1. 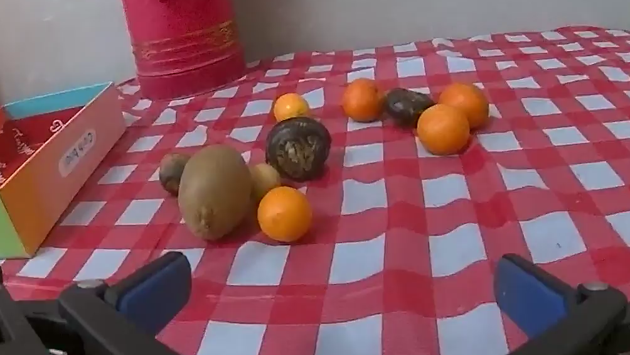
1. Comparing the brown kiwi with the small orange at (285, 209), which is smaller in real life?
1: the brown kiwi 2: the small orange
2: the small orange
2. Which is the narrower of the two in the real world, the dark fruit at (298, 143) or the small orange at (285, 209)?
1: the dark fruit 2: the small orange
2: the small orange
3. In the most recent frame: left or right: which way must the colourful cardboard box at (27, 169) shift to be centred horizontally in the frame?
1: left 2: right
2: right
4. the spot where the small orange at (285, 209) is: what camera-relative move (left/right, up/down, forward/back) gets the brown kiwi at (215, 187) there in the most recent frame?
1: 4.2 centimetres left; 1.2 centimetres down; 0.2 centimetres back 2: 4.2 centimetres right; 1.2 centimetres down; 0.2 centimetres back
2: 4.2 centimetres right; 1.2 centimetres down; 0.2 centimetres back
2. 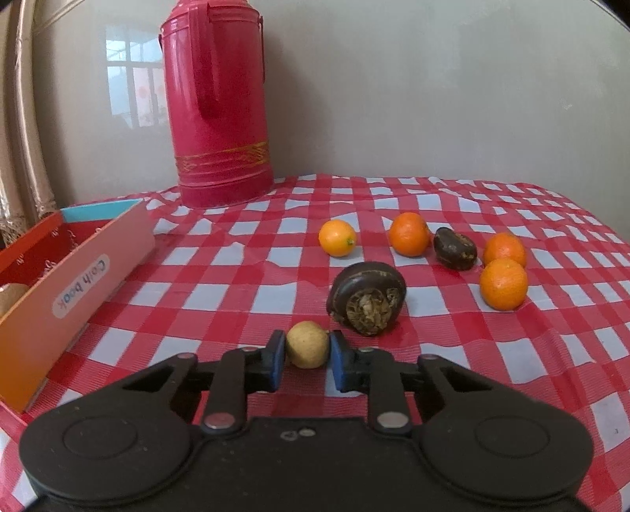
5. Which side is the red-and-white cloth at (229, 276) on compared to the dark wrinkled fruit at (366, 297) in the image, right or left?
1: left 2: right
1: left
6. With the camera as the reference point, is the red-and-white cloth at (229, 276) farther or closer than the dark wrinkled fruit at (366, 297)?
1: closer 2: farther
2: farther
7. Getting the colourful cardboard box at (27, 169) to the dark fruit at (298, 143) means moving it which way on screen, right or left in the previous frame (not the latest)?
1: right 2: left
1: right
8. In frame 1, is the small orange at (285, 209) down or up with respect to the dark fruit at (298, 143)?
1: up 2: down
2: down
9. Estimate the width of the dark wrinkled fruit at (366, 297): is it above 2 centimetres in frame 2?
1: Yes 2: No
1: Yes
